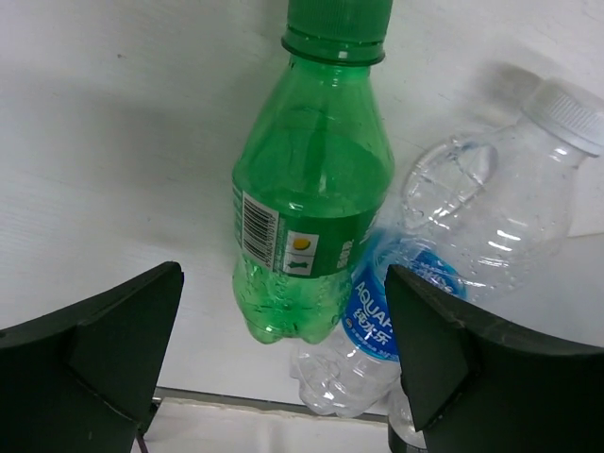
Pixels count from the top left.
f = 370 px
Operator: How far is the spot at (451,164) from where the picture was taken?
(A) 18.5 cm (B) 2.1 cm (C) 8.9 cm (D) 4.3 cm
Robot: A
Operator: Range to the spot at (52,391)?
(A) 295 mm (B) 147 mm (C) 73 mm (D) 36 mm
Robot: C
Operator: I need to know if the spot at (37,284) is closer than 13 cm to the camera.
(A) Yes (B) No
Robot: B
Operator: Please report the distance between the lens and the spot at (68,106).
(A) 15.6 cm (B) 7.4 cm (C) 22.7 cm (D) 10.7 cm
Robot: A
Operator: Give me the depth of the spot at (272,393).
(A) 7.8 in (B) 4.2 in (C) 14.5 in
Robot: C
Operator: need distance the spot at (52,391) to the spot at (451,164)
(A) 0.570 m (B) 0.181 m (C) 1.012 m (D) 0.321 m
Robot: B
